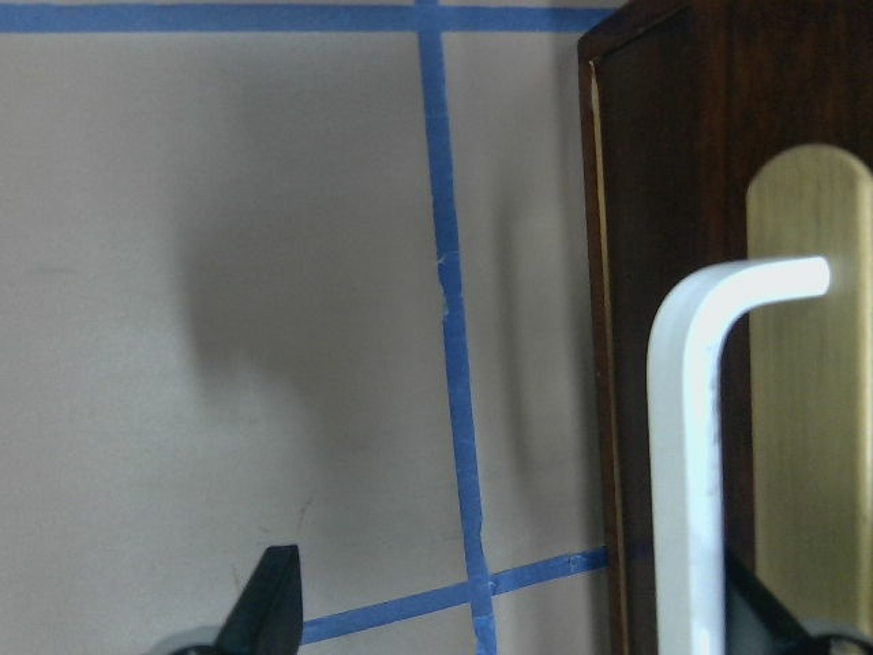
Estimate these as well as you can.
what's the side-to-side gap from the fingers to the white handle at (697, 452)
Estimate: 4.3 centimeters to the right.

